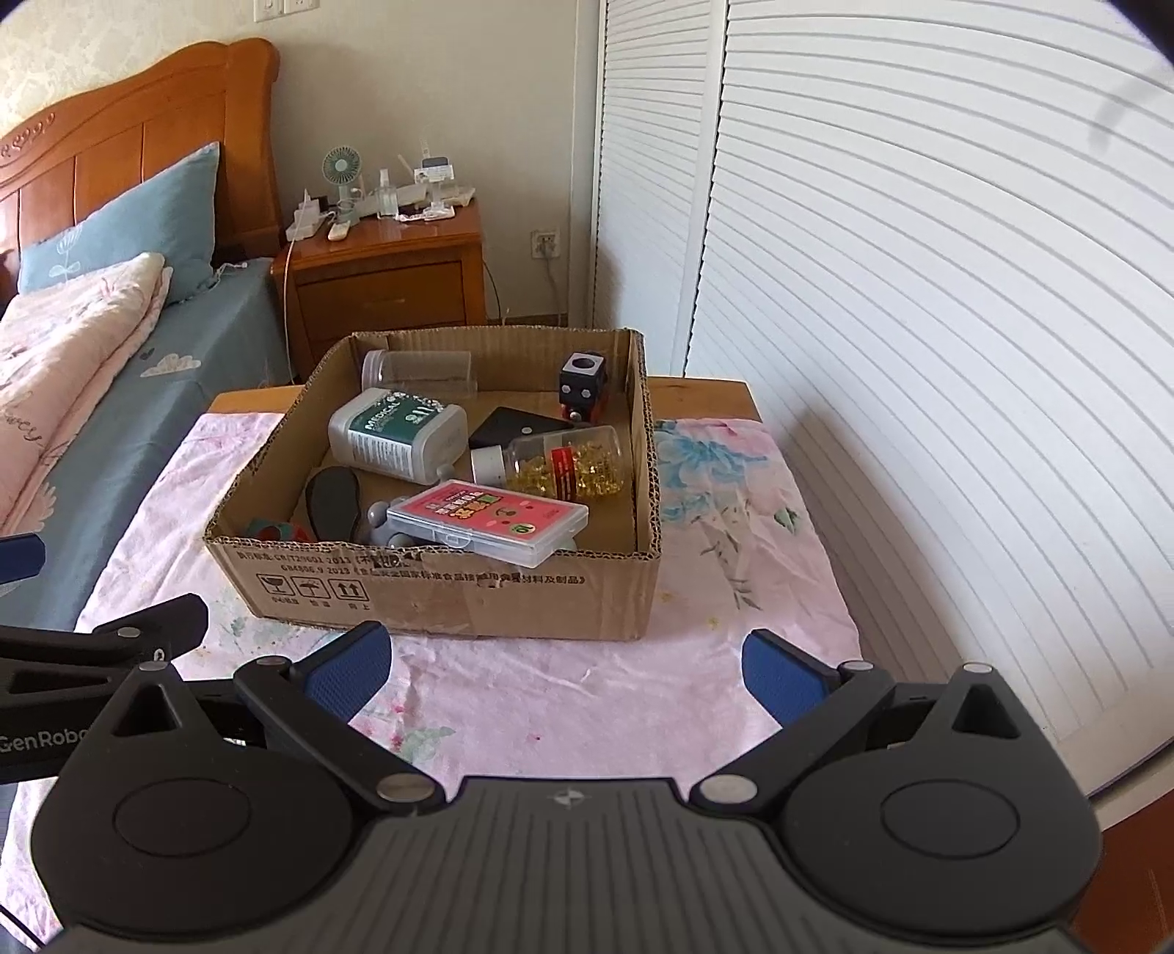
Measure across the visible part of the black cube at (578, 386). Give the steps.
Real span ≈ 3.5 cm
Opposite edges: (558, 386), (604, 386)
Apparent span = 604 − 558 = 46 px
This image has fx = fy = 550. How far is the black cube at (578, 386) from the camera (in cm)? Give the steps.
Distance from the camera = focal length × real span / apparent span = 550 × 3.5 / 46 = 41.8 cm
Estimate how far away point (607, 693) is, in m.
0.282
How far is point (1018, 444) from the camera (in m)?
0.281
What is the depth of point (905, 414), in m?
0.398
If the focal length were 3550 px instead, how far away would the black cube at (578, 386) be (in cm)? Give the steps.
Distance from the camera = focal length × real span / apparent span = 3550 × 3.5 / 46 = 270.1 cm
